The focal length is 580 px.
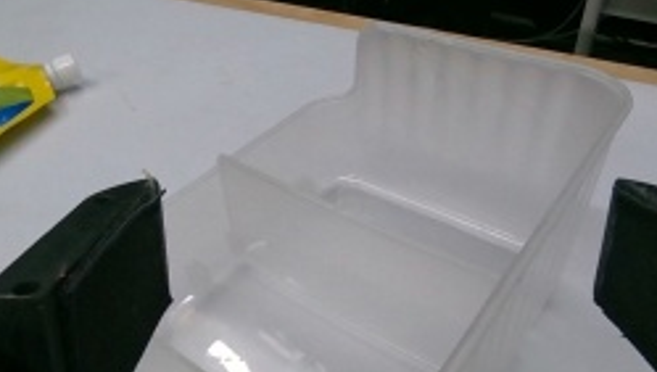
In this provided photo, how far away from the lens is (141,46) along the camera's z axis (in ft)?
1.594

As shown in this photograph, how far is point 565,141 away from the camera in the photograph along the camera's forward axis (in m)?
0.236

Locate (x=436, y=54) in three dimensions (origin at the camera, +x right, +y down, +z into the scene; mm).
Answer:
(48, -58, 254)

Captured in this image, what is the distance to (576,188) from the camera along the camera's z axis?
167 mm

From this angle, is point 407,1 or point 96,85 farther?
point 407,1

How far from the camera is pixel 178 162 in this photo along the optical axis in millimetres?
345

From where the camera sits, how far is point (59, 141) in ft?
1.221

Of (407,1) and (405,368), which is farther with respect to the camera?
(407,1)

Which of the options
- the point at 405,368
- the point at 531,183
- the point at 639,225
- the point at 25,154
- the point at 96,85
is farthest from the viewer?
the point at 96,85

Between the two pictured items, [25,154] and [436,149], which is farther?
[25,154]

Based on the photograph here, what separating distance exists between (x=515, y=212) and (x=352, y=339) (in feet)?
0.328

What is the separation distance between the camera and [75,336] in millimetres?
66

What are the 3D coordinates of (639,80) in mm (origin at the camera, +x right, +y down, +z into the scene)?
(233, -79, 427)

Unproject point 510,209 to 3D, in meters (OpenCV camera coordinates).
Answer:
(0.086, 0.011, 0.271)

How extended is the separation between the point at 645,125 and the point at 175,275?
0.292 meters

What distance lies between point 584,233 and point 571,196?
12.8cm

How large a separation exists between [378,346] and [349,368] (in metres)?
0.015

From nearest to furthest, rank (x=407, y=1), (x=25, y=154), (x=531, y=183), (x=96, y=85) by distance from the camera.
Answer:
(x=531, y=183) → (x=25, y=154) → (x=96, y=85) → (x=407, y=1)

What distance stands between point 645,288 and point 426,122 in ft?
0.632

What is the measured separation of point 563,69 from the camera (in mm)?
224

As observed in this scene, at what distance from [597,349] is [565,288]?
3.2cm

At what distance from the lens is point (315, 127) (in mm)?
291

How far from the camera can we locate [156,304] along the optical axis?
3.74 inches
